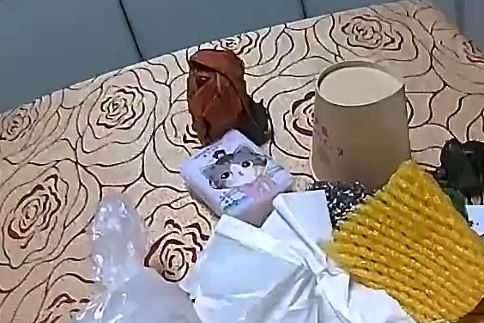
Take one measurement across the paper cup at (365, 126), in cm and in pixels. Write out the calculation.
Real span ≈ 5.8 cm
Endpoints: (313, 126), (408, 126)
Span in the image = 408 - 313 = 95 px
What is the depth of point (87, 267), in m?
0.352
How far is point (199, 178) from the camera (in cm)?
35.2
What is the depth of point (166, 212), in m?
0.376
